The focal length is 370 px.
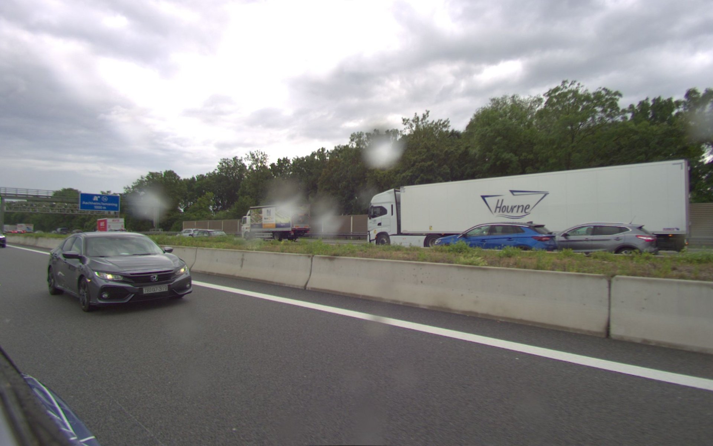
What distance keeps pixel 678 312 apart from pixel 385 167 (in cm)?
4014

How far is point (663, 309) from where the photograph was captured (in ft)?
15.2

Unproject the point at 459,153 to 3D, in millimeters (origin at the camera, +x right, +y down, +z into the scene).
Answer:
(11969, -7295, 40944)

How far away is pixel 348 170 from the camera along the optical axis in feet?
169

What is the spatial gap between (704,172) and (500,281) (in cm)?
1410

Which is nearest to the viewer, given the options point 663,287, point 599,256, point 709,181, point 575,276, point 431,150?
point 663,287

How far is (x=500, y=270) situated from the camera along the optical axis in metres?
5.95

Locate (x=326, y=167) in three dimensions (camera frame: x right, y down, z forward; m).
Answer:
(-4.33, -9.29, 64.65)

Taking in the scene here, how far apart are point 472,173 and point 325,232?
19.3 metres

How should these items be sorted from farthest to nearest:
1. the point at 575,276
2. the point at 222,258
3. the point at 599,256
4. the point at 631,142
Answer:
the point at 631,142 → the point at 222,258 → the point at 599,256 → the point at 575,276

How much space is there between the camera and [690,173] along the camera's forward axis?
14.4 meters

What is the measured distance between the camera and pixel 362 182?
4717cm

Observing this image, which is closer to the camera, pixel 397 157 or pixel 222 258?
pixel 222 258

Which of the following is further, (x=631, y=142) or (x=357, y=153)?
(x=357, y=153)

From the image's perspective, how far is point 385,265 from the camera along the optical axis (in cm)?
751

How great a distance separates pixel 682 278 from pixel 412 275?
385 cm

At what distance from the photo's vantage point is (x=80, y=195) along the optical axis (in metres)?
74.0

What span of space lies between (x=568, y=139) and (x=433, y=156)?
12399 mm

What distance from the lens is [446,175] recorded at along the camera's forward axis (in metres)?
37.4

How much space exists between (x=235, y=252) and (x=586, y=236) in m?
10.7

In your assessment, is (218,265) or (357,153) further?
(357,153)

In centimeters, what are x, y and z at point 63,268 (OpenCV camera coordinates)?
(-641, 102, 826)

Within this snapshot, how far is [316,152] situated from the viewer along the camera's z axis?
74.4 m
